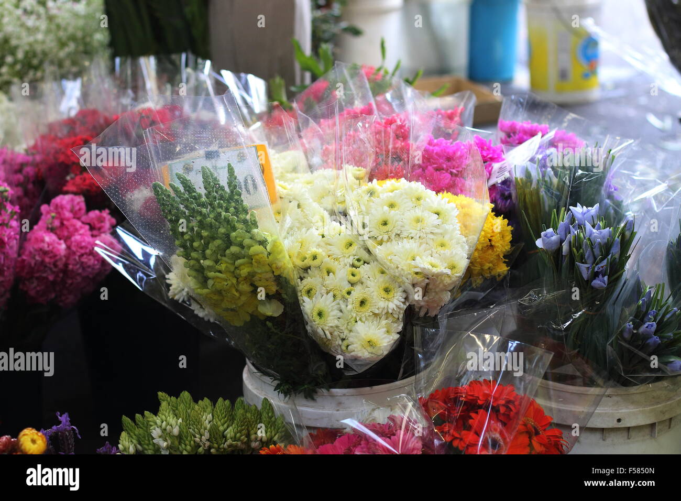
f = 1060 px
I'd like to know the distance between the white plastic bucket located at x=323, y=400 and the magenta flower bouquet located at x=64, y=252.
about 0.60 metres

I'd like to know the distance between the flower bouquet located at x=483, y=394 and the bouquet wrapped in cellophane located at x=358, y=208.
about 0.32 metres

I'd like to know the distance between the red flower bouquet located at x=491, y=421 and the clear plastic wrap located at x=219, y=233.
about 0.44 metres

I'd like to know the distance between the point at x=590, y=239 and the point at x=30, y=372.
about 1.08 metres

